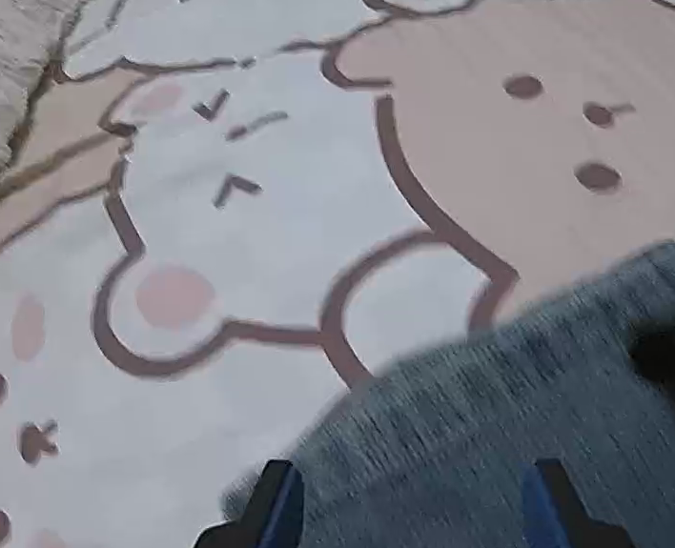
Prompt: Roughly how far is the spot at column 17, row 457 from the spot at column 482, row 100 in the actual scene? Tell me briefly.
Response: roughly 33.2 centimeters

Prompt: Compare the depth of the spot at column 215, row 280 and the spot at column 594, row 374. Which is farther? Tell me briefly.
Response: The spot at column 215, row 280 sits farther back.

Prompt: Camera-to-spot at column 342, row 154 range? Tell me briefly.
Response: Roughly 33.1 centimeters from the viewpoint.

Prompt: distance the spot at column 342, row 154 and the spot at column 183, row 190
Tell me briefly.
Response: My estimate is 9.9 centimeters.

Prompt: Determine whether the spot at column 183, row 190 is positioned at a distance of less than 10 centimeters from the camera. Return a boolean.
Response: false

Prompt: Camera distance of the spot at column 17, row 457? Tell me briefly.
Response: Maybe 26.4 centimeters.

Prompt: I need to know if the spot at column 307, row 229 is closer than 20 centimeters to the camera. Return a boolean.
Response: false

